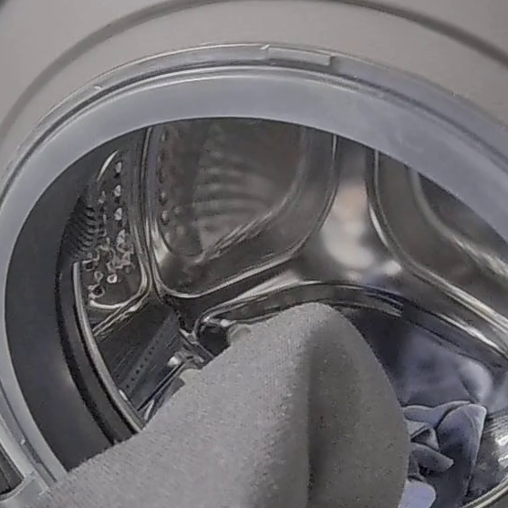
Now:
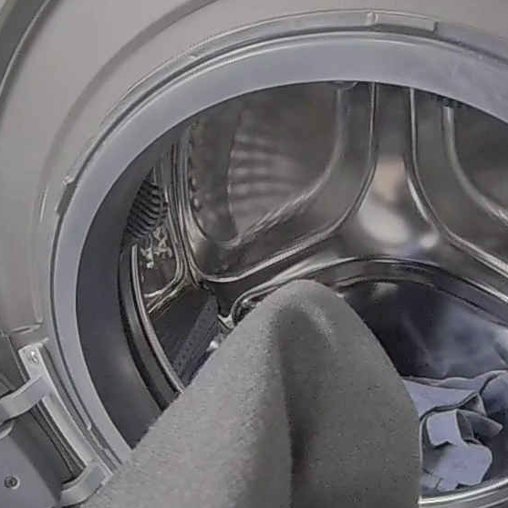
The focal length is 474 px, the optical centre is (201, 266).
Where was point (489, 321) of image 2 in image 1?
[453, 351]
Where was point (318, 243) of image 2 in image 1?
[281, 264]
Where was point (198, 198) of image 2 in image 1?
[166, 211]
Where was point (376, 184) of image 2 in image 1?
[337, 208]
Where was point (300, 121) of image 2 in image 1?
[272, 140]
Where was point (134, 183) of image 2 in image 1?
[64, 206]
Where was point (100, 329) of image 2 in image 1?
[40, 344]
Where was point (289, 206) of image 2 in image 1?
[255, 224]
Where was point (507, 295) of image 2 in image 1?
[471, 327]
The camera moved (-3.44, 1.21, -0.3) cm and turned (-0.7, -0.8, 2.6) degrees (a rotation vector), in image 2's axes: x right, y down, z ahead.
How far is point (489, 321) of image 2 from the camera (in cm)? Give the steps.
In image 1: (453, 351)
Lens distortion: too large to triangulate
Depth by eye ~ 45.4 cm
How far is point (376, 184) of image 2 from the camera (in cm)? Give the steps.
In image 1: (337, 208)
Lens distortion: too large to triangulate
Depth by eye ~ 42.7 cm
